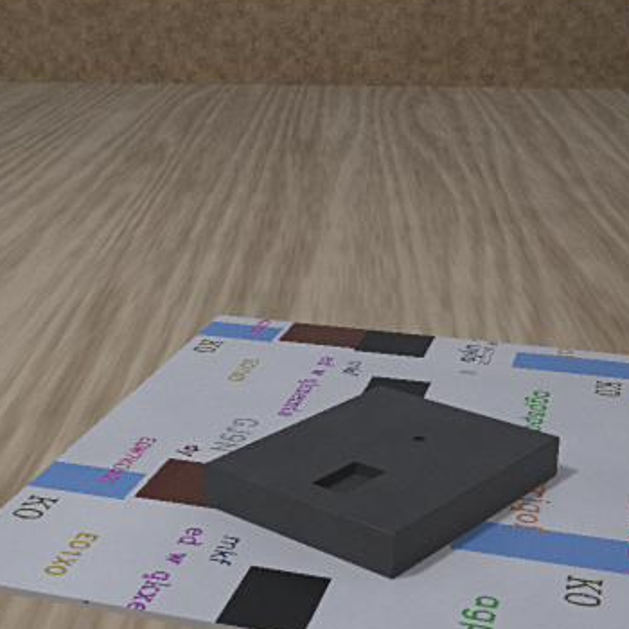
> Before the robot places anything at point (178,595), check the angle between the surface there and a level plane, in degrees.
0°
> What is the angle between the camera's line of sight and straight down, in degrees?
73°
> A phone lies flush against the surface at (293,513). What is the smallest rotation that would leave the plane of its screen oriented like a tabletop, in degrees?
90°
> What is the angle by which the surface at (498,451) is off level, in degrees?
0°
